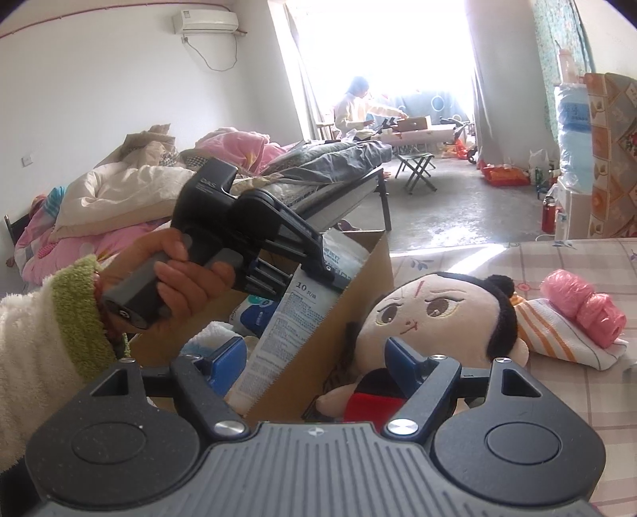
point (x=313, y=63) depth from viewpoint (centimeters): 301
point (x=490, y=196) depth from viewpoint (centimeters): 183
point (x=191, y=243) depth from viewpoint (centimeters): 24
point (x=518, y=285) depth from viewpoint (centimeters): 35
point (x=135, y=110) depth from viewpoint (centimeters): 201
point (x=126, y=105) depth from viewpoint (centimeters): 193
